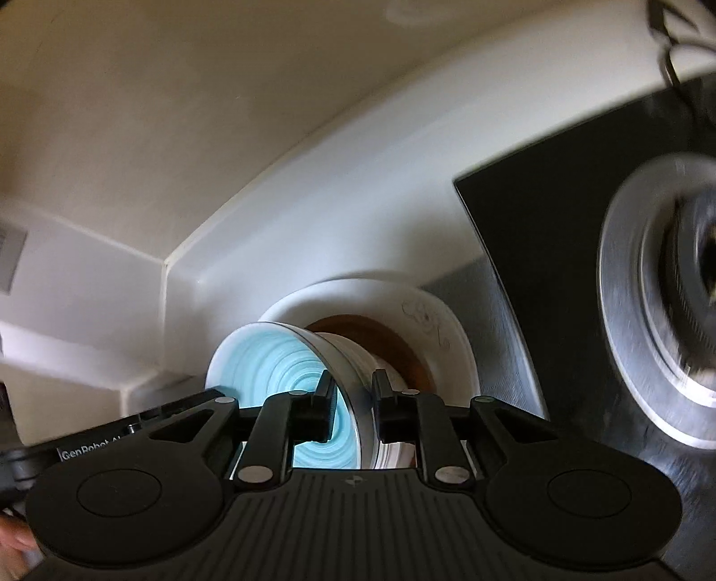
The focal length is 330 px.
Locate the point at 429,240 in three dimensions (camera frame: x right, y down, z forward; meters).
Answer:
(0.059, -0.047, 0.254)

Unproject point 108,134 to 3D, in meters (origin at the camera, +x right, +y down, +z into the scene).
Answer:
(-0.222, -0.150, 0.212)

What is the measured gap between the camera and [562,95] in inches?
8.18

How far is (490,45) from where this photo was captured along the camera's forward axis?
0.673ft

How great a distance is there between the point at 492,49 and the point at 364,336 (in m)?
0.266

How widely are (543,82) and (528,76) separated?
0.016 meters

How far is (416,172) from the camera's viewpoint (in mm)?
277

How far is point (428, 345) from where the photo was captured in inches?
7.88

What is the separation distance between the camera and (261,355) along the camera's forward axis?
0.173 m

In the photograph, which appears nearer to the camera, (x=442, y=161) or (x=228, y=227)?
(x=442, y=161)

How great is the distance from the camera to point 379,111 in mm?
260

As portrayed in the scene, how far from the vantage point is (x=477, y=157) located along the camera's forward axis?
245 mm

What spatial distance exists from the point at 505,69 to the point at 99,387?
0.620m

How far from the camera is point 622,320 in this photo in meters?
0.155

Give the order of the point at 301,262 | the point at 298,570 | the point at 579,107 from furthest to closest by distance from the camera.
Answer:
the point at 301,262
the point at 579,107
the point at 298,570

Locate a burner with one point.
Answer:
[649,313]

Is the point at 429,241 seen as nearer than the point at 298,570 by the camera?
No

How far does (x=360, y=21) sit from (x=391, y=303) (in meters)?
0.218
